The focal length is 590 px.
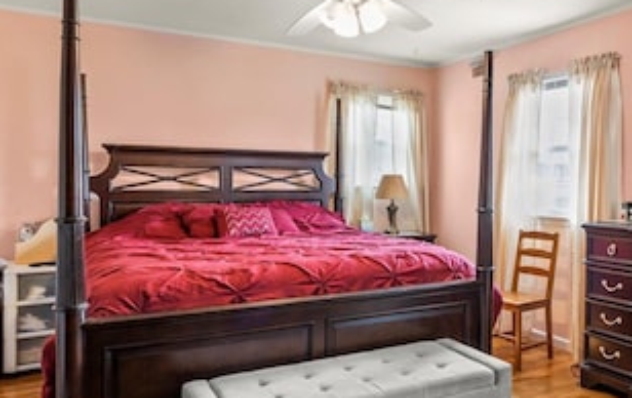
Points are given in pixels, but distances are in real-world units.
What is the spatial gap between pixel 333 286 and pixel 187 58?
2.90 metres

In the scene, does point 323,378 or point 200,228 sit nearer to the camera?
point 323,378

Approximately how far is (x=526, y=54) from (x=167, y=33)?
9.66 ft

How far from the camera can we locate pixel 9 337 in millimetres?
4201

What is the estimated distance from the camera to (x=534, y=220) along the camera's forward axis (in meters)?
4.61

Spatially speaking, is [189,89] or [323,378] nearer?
[323,378]

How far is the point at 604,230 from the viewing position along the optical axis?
3.38 meters

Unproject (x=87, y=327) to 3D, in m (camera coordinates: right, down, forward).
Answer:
(-0.87, 0.51, 2.50)

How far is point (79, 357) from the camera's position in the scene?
2470 mm

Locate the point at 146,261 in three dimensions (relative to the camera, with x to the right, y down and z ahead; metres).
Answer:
(-0.82, 0.32, 3.14)

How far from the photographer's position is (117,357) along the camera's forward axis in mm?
2547

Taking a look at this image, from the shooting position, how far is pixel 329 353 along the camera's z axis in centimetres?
287

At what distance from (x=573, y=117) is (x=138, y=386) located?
3.44 m

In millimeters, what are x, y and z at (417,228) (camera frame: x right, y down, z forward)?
(1062, 306, 5871)

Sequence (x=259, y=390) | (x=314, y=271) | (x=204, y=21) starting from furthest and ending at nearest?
(x=204, y=21)
(x=314, y=271)
(x=259, y=390)

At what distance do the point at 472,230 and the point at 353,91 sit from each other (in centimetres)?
173

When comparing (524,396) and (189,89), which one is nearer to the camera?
(524,396)

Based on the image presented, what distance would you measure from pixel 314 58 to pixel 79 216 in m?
3.37

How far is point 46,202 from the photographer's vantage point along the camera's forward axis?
473 cm

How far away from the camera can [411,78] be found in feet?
19.4

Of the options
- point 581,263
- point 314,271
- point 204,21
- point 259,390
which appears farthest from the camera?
point 204,21

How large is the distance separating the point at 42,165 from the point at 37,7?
3.64ft

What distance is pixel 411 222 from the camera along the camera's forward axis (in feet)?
19.2
